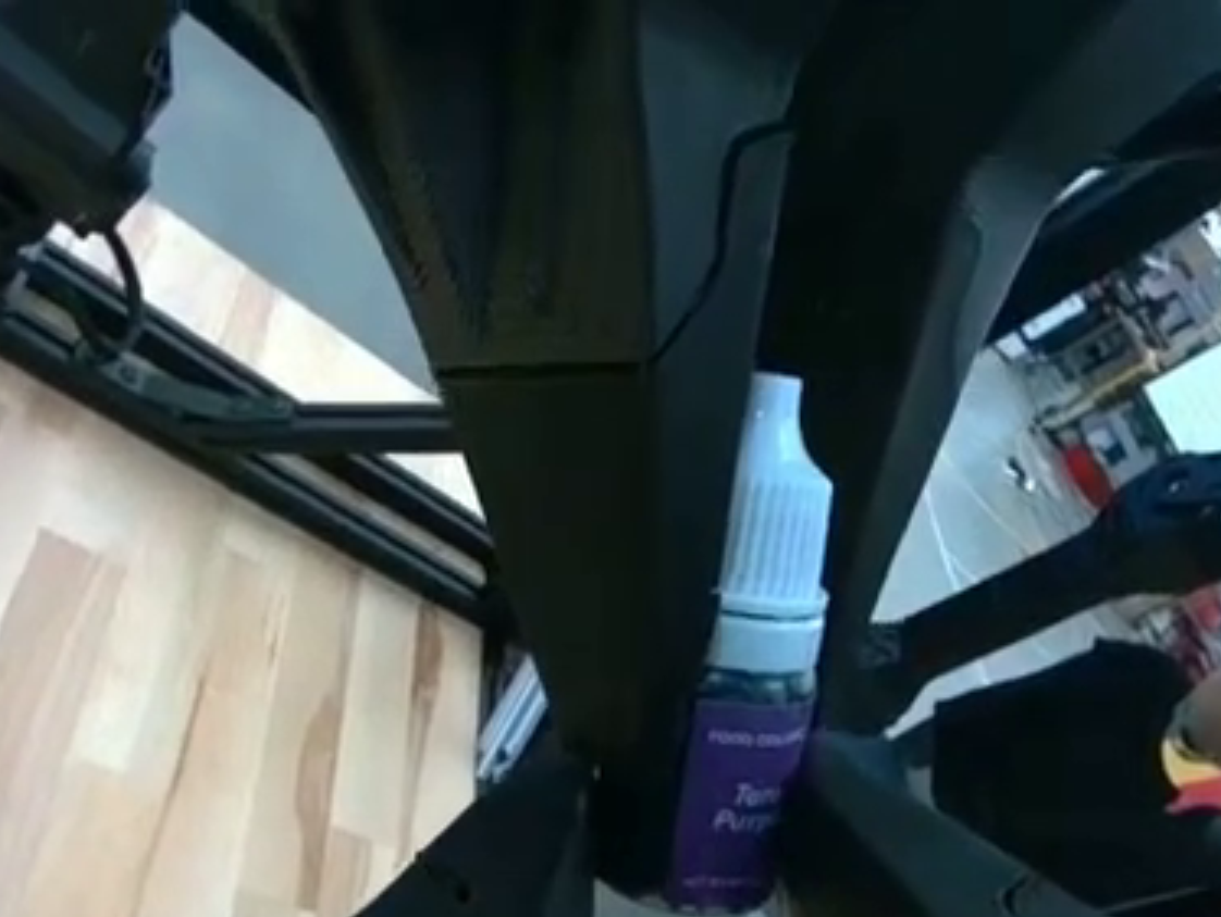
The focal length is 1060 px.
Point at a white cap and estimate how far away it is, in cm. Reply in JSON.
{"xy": [768, 624], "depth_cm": 8.9}
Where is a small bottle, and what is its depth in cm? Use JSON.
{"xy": [755, 703], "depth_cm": 8.9}
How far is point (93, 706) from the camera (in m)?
0.471
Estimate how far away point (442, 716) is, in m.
0.639
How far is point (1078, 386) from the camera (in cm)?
447.2
